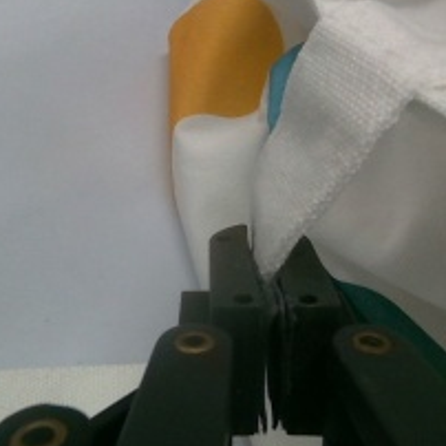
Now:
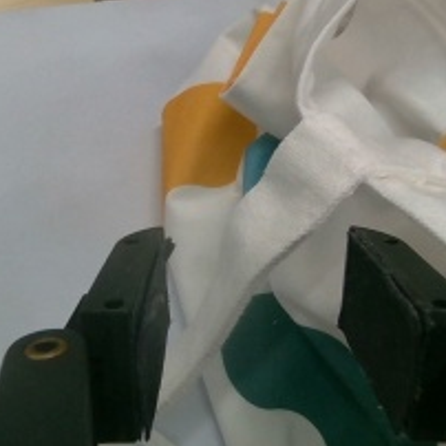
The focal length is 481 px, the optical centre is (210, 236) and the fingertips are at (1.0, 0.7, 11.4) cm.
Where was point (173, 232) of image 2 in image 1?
[182, 172]
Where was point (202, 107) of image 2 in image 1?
[216, 20]
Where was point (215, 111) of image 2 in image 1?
[233, 22]
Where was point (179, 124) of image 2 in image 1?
[189, 45]
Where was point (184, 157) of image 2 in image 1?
[195, 83]
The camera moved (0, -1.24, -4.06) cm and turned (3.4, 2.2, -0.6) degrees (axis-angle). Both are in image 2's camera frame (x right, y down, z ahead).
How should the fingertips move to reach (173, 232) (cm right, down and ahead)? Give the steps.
Match in image 1: (182, 172)
Lens distortion: small
With the camera's turn undone = (182, 172) rotated by (-3.4, -2.2, 0.6) degrees = (164, 200)
Disparity in y = 200 - 232 = -32 px
Pixels from centre = 200 - 236 = -36 px
Depth = (focal length * move down - pixels from centre * move ahead) / disparity = (481 * (-1.24) - (-36) * (-4.06)) / (-32) = (-596.44 - 146.16) / (-32) = -742.6 / (-32) = 23.2 cm
Right of the camera = (x - centre x) * depth / focal length = (173 - 210) * 23.2 / 481 = -1.8 cm
Down from the camera = (y - centre y) * depth / focal length = (232 - 236) * 23.2 / 481 = -0.2 cm
From the fingertips = (right, down, depth) - fingertips = (-1.8, -0.2, 23.2) - (1.0, 0.7, 11.4) = (-2.8, -0.9, 11.8) cm
Would the fingertips close on that exact spot? no
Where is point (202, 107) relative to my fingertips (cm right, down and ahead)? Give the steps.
Match in image 1: (216, 20)
Lens distortion: small
With the camera's turn undone = (216, 20) rotated by (-3.4, -2.2, 0.6) degrees = (200, 53)
Disparity in y = 53 - 107 = -54 px
Pixels from centre = 53 - 236 = -183 px
Depth = (focal length * move down - pixels from centre * move ahead) / disparity = (481 * (-1.24) - (-183) * (-4.06)) / (-54) = (-596.44 - 742.98) / (-54) = -1339.42 / (-54) = 24.8 cm
Right of the camera = (x - centre x) * depth / focal length = (202 - 210) * 24.8 / 481 = -0.4 cm
Down from the camera = (y - centre y) * depth / focal length = (107 - 236) * 24.8 / 481 = -6.7 cm
From the fingertips = (right, down, depth) - fingertips = (-0.4, -6.7, 24.8) - (1.0, 0.7, 11.4) = (-1.4, -7.4, 13.4) cm
Would the fingertips close on that exact spot? no
